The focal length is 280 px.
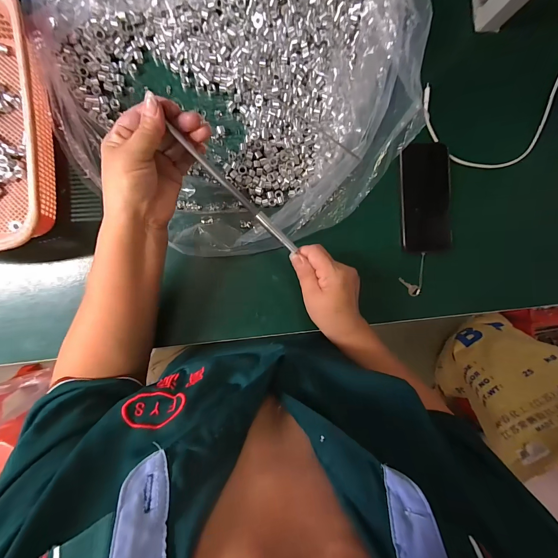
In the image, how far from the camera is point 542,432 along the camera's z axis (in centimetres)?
80.2

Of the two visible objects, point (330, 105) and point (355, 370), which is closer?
point (355, 370)

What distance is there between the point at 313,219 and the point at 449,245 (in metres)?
0.21

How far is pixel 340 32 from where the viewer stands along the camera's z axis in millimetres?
373

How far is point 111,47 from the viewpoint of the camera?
1.208 feet

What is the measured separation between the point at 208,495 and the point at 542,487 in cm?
103.9

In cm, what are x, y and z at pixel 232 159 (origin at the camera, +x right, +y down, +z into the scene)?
(-6.5, -16.7, 39.6)

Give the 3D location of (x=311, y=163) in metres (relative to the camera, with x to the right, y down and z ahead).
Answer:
(0.047, -0.164, 0.405)

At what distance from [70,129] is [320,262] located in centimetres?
35.5

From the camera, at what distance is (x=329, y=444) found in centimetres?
18.9

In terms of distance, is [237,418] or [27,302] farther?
[27,302]

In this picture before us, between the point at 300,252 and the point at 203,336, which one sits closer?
the point at 300,252

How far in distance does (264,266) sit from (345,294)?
131 millimetres

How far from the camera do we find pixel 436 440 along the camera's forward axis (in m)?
0.21

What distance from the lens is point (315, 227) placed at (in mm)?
413

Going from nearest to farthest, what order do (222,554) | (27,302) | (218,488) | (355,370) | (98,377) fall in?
1. (222,554)
2. (218,488)
3. (355,370)
4. (98,377)
5. (27,302)

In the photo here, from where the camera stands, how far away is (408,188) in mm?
419

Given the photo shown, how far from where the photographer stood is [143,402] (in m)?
0.23

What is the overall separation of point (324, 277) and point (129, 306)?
0.22 meters

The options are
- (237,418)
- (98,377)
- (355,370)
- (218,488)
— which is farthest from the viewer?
(98,377)

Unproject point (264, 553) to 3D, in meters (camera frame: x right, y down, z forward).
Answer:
(-0.007, 0.140, 0.145)

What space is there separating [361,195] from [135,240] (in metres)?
0.29

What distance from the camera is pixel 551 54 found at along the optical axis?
1.471 ft
